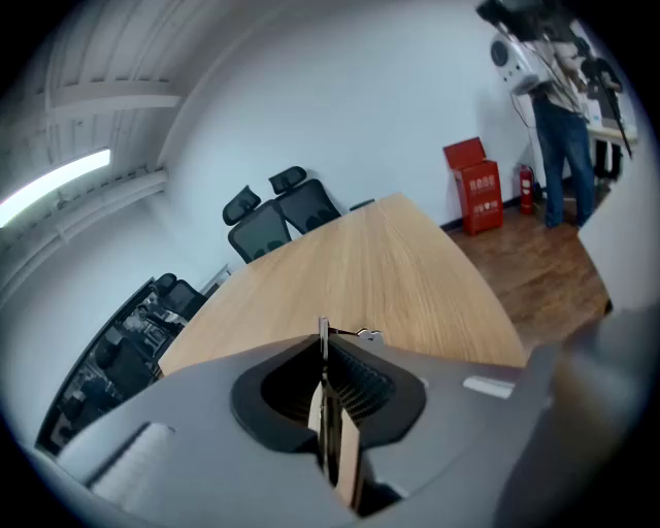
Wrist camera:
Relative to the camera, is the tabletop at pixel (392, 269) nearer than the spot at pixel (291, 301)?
Yes.

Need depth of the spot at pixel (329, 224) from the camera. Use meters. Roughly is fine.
Close to 0.66 m.

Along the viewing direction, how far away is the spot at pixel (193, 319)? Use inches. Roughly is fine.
About 24 in from the camera.

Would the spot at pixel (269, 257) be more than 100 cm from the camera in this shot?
No.

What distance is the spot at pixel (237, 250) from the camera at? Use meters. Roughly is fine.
Estimated at 0.99 m.

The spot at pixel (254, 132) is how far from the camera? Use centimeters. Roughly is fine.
I'd estimate 100 cm.

